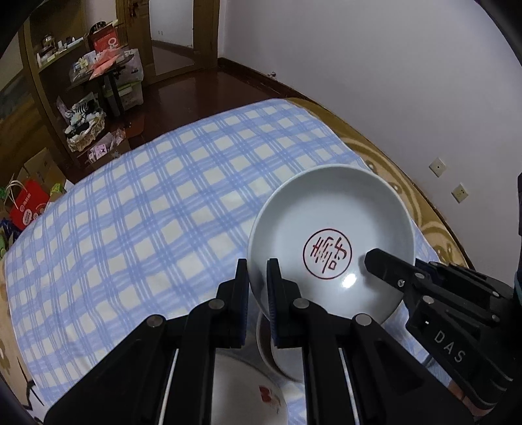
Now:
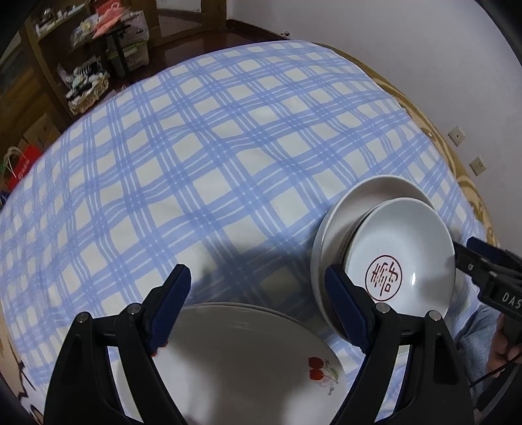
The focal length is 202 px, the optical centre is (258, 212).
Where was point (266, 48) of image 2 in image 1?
[241, 117]
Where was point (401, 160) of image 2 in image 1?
hidden
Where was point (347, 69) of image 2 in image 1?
[316, 133]
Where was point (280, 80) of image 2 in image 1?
[249, 160]
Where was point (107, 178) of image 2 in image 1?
[112, 248]
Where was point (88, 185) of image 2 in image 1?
[96, 252]
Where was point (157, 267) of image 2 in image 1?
hidden
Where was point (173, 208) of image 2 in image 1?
[164, 281]
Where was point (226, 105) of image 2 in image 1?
[202, 190]
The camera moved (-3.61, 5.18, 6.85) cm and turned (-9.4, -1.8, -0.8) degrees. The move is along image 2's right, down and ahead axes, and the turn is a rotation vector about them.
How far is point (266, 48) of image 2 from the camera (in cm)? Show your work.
In image 1: (241, 117)
Lens distortion: too large to triangulate
Depth by eye ≈ 29.4 cm
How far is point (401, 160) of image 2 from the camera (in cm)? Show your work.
In image 1: hidden, so can't triangulate
Depth by eye ≈ 22.2 cm
